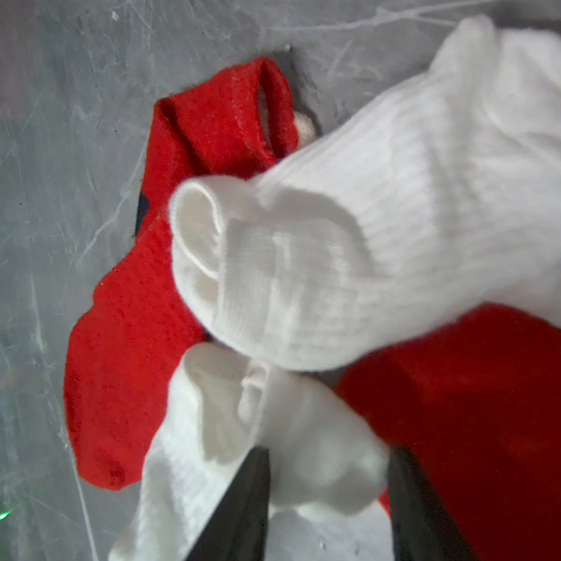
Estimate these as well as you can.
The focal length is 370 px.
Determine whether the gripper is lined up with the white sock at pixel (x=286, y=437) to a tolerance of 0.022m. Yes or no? Yes
